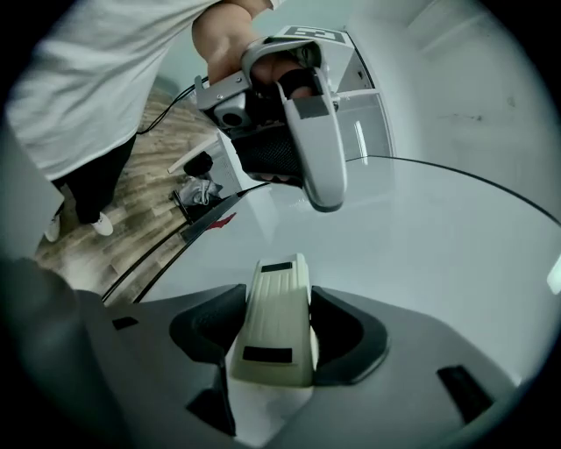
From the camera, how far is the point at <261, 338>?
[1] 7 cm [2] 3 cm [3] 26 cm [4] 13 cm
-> [1] 7 cm
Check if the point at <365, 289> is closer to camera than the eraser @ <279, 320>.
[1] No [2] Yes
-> [1] No
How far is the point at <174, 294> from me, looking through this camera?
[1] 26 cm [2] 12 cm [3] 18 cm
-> [3] 18 cm
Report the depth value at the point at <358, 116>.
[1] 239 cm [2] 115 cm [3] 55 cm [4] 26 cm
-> [2] 115 cm
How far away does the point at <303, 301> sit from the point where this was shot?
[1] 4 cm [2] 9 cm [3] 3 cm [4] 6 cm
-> [2] 9 cm
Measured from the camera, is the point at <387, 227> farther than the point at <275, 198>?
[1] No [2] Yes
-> [1] No
